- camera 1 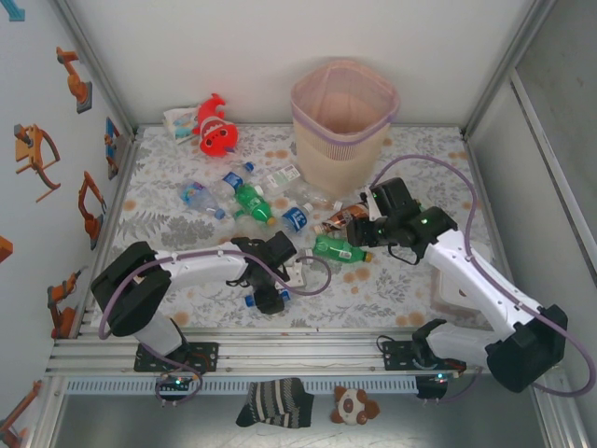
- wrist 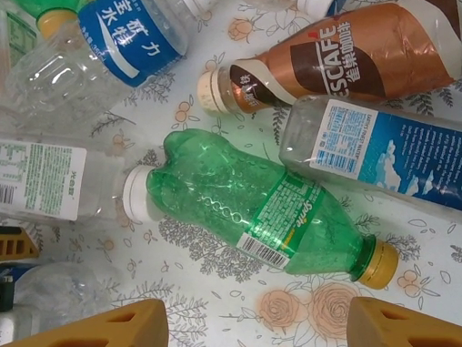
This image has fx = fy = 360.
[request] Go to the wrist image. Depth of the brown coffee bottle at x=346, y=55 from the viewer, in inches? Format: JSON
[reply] {"value_in": 7.9}
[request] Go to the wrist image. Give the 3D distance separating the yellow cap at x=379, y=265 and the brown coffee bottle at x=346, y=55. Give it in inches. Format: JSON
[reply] {"value_in": 4.8}
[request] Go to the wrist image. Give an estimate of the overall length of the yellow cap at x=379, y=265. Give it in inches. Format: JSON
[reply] {"value_in": 1.1}
